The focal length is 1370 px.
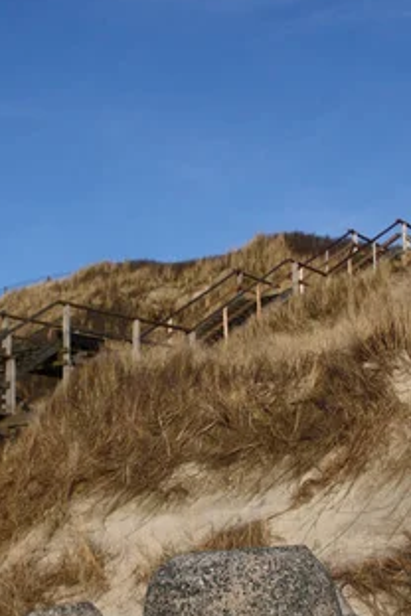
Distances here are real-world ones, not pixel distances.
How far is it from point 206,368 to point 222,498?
2400mm

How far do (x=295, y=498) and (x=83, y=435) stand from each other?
3.75 meters

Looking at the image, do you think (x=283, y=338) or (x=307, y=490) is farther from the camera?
(x=283, y=338)

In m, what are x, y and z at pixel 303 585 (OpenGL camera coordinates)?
(0.33, -0.94, -4.61)

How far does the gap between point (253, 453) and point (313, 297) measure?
670 centimetres

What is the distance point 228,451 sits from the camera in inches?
618

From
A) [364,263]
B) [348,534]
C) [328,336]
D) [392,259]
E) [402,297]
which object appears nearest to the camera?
[348,534]

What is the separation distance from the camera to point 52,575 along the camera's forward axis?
15124mm

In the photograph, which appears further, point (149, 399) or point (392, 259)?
point (392, 259)

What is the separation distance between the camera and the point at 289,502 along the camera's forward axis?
14.6 m

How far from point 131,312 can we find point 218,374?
1821cm

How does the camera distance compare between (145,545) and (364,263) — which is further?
(364,263)

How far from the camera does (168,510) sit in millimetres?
15445

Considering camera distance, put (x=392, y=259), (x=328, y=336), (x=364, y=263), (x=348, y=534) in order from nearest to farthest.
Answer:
(x=348, y=534), (x=328, y=336), (x=392, y=259), (x=364, y=263)

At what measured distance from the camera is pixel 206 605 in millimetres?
4528

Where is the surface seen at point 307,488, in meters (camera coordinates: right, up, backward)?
(1.09, -1.92, -14.58)

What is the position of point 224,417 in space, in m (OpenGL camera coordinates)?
(0.22, -1.28, -16.02)

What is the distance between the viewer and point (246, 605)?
14.8 ft

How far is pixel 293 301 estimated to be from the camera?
22339mm

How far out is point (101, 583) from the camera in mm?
14750

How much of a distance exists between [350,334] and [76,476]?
12.3ft

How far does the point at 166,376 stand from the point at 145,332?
41.4 ft

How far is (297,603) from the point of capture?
4.56 metres
